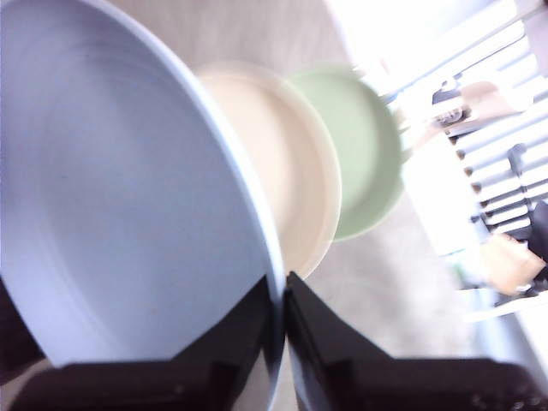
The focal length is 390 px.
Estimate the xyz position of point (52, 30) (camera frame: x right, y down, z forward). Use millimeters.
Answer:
(-85, -65, 145)

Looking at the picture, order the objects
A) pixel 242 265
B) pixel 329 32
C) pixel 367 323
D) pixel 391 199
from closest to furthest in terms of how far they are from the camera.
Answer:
pixel 242 265, pixel 391 199, pixel 367 323, pixel 329 32

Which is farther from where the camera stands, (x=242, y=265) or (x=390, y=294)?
(x=390, y=294)

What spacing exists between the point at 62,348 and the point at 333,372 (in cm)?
18.4

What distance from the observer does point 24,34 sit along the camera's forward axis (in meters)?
0.15

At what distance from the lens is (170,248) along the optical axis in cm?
16.4

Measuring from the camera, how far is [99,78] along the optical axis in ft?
0.49

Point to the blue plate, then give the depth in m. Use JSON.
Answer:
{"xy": [111, 188], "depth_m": 0.172}

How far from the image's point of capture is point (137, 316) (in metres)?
0.19

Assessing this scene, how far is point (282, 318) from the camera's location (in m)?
0.12

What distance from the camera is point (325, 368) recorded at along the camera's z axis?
0.07m

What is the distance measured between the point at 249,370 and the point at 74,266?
0.15 meters

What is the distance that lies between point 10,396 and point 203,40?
0.46 m

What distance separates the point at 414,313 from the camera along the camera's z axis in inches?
26.48

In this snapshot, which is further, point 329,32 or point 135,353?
point 329,32

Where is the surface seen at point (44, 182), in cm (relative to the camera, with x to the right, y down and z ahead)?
(-11.5, -1.1, 19.2)

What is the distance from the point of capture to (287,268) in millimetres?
325

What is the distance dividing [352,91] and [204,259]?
31.6 centimetres
